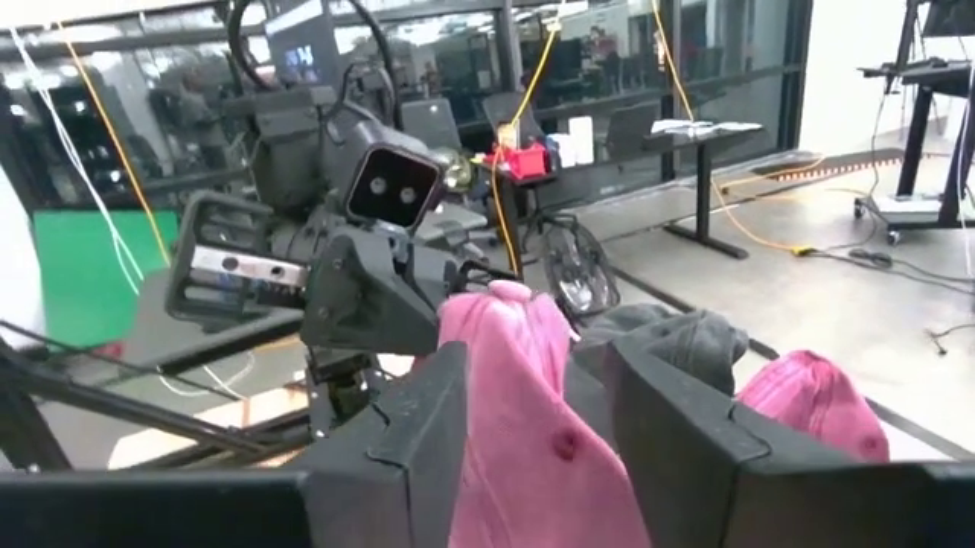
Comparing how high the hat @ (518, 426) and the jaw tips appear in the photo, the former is lower.
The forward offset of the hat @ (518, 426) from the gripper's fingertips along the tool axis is 2.2cm.
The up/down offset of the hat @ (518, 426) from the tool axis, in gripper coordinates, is 3.6cm down.
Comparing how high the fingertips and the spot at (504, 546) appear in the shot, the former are higher.
